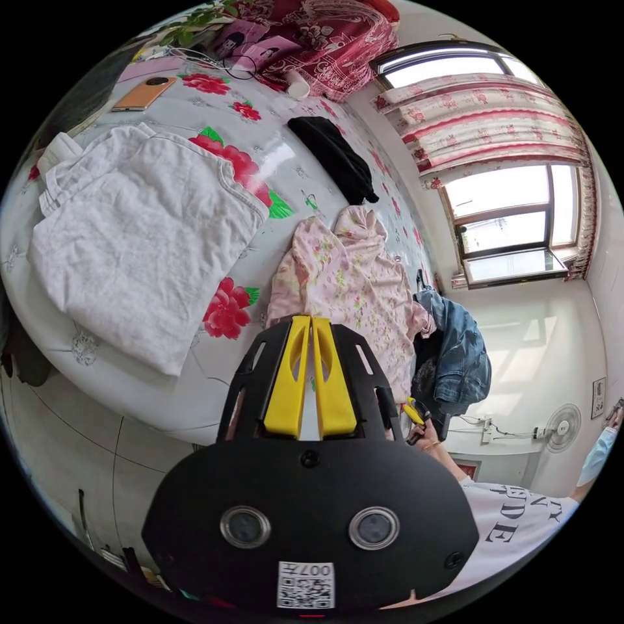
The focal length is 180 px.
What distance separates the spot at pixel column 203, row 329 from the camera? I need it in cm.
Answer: 20.0 cm.
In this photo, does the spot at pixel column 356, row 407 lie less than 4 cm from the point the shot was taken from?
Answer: No.
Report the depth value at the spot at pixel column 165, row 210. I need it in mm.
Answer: 156 mm.
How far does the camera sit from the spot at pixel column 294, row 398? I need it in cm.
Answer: 7.1 cm.
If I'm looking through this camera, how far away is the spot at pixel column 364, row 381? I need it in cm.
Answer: 7.7 cm.
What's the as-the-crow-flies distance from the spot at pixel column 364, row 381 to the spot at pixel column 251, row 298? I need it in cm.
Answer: 22.2 cm.
